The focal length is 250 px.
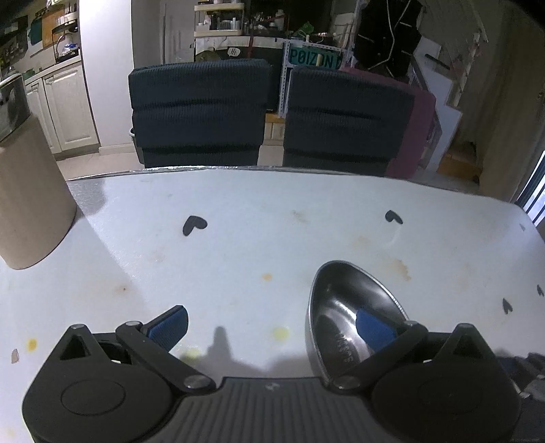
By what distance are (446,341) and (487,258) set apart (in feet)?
1.13

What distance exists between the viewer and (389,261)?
265 millimetres

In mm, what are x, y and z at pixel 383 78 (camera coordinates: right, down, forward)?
(719, -1101, 1264)

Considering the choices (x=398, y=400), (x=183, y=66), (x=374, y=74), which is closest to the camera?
(x=398, y=400)

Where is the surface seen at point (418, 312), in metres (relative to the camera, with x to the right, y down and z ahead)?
(0.150, 0.066, 0.226)

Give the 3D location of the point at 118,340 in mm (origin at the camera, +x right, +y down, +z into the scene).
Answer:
(-59, 35, 80)

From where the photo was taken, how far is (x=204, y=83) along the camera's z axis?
20.30 inches

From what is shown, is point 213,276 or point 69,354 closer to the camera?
point 69,354

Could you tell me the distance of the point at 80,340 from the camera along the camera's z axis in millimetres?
73

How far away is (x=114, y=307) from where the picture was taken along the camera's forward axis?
0.650 feet

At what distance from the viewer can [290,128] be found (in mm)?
629

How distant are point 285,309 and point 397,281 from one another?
0.13m

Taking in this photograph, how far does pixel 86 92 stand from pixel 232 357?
7.144ft

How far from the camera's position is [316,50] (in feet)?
4.16

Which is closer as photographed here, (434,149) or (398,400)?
(398,400)

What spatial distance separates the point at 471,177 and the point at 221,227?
114.18 inches

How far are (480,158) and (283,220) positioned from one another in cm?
294.7

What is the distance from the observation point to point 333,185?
1.120 feet

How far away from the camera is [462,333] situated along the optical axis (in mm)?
73

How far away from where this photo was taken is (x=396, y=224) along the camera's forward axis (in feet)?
1.00

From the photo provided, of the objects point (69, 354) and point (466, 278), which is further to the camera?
point (466, 278)

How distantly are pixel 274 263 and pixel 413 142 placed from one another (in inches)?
73.96

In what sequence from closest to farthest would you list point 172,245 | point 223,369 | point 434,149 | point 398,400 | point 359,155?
point 398,400 < point 223,369 < point 172,245 < point 359,155 < point 434,149
